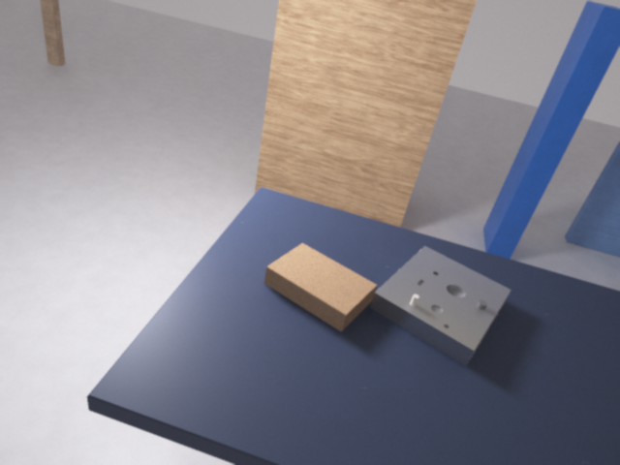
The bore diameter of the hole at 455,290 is 32mm.
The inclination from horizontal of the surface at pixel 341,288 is 0°.
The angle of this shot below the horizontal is 33°.
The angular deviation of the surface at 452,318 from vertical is 90°.
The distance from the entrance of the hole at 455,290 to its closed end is 10mm.
